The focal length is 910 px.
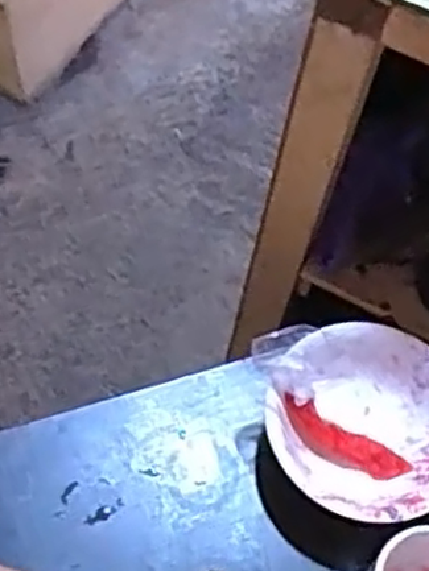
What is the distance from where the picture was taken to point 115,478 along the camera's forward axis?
2.349 ft

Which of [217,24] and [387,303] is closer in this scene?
[387,303]

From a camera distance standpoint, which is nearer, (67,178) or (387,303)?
(387,303)

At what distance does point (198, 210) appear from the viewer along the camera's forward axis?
1.618 metres

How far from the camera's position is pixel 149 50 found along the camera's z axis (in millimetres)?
1809

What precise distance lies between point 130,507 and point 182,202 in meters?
0.977

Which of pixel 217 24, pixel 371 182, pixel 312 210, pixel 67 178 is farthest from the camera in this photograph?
pixel 217 24

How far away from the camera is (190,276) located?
5.120 ft

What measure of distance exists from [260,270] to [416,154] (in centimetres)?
17.2

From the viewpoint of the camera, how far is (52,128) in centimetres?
166.6

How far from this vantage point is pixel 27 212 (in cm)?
161.1

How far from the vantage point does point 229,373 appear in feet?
2.507

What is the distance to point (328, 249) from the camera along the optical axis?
88.2cm

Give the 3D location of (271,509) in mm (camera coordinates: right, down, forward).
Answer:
(42, 171, 700)

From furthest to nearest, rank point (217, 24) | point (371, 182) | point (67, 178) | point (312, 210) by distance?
point (217, 24)
point (67, 178)
point (371, 182)
point (312, 210)

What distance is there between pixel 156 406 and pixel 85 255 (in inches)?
34.44

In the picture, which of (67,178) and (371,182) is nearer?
(371,182)

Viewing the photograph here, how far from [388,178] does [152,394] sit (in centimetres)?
29.7

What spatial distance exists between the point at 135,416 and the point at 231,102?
112.2 cm

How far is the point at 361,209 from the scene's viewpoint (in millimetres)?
869

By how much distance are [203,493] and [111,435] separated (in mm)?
87

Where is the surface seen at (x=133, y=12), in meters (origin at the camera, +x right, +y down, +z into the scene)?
(-0.167, -0.560, 1.866)

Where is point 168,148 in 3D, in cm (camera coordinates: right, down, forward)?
(-8.7, -25.2, 167.6)
